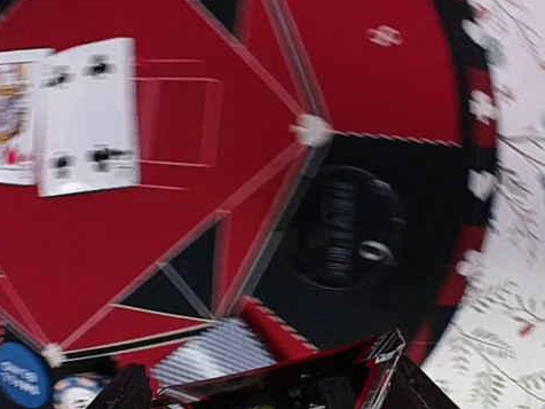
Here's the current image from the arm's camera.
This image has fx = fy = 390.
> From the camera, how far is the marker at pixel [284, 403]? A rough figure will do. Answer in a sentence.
The estimated depth of the marker at pixel [284, 403] from the camera is 9 centimetres.
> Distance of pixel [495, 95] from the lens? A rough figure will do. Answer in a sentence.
Pixel [495, 95] is at a depth of 18 centimetres.
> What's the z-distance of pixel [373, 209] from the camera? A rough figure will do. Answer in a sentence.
From where the picture was taken, pixel [373, 209] is about 18 centimetres away.
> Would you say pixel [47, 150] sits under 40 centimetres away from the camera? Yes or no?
Yes.
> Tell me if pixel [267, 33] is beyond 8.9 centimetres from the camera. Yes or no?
Yes.
